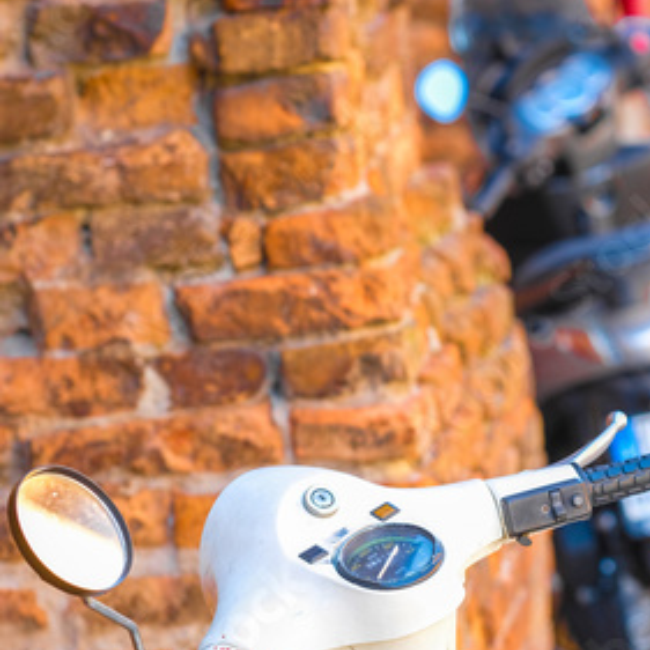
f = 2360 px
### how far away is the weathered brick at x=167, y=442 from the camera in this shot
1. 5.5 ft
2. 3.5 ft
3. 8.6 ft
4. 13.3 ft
3. 8.6 ft

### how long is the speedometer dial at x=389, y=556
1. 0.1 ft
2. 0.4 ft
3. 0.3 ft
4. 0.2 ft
3. 0.3 ft

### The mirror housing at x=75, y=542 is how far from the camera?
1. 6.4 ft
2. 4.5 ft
1. 6.4 ft

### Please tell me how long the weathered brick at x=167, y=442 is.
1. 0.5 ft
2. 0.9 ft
2. 0.9 ft

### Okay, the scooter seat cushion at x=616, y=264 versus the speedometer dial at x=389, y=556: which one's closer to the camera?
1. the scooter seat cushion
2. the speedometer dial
2. the speedometer dial

